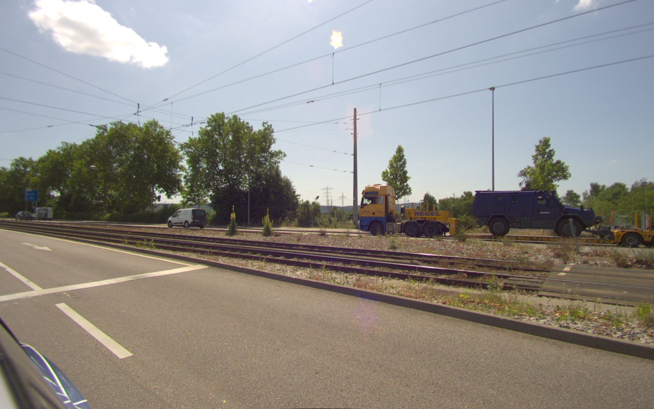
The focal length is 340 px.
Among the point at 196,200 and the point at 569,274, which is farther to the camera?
the point at 196,200

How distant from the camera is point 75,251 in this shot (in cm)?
1221

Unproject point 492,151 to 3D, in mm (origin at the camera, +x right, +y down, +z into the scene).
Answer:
(14598, -4303, 29059)

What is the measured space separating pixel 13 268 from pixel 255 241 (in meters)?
11.4

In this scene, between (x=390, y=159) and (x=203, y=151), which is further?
(x=203, y=151)

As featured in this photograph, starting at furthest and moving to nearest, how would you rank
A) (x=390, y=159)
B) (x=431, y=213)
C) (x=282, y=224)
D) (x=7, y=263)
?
1. (x=282, y=224)
2. (x=390, y=159)
3. (x=431, y=213)
4. (x=7, y=263)

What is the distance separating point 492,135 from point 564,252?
20.4m

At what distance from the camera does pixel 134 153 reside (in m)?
66.1

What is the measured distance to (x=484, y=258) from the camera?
38.9 ft

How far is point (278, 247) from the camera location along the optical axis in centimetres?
1484

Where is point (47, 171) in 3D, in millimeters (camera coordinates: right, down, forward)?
(-58222, -6552, 71990)

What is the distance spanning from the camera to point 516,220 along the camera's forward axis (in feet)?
69.2

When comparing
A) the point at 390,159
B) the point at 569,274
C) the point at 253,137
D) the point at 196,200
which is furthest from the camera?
the point at 196,200

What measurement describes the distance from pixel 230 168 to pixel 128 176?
64.9 ft

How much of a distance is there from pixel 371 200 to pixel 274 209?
18.7 meters

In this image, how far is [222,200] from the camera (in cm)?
4487

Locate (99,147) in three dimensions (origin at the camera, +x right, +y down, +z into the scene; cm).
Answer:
(-3675, -893, 5611)

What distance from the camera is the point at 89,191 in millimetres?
68239

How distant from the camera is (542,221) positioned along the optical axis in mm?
20558

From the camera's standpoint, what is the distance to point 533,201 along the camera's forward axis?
2086 centimetres

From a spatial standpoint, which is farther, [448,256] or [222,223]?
[222,223]

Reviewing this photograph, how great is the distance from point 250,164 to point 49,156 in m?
58.2

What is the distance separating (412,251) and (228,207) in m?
33.7
